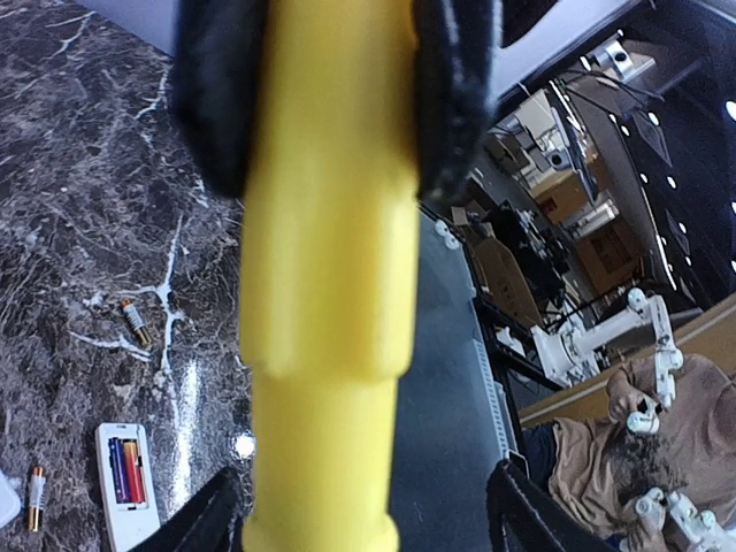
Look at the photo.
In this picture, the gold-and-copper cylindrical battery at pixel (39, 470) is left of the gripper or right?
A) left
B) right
A
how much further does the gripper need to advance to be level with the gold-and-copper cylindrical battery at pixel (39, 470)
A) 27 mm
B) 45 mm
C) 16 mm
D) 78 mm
B
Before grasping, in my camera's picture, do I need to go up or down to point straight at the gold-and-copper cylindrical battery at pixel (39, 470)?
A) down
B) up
A
